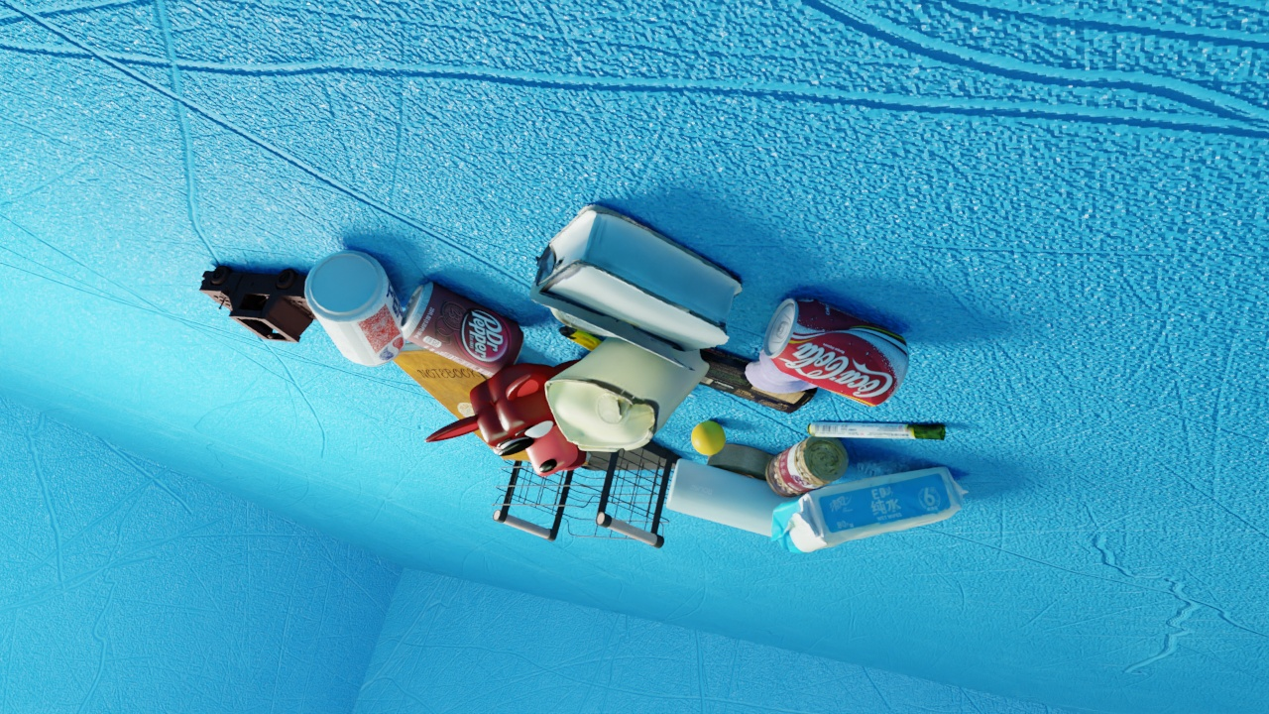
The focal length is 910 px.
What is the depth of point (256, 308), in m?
0.976
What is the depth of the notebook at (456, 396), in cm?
110.1
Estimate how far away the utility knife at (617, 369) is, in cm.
95.2
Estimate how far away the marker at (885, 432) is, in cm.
93.9
